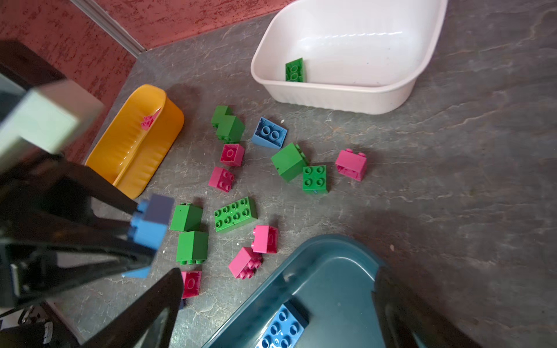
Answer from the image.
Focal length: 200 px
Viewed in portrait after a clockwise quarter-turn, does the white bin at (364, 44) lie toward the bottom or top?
Bottom

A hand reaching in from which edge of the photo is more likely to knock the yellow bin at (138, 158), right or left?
Left

